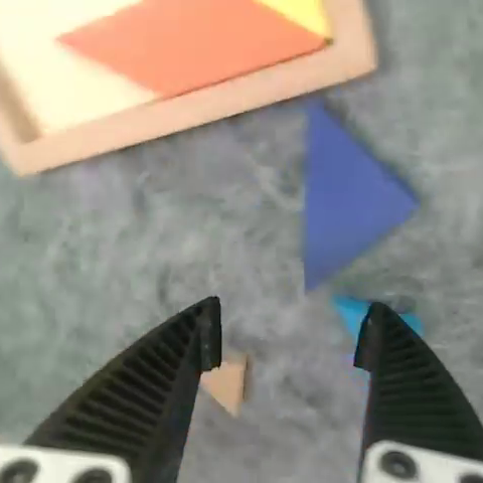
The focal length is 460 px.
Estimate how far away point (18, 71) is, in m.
0.14
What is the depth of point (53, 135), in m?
0.15
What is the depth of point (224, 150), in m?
0.15
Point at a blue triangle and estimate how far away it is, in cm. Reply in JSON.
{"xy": [349, 201], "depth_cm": 15.0}
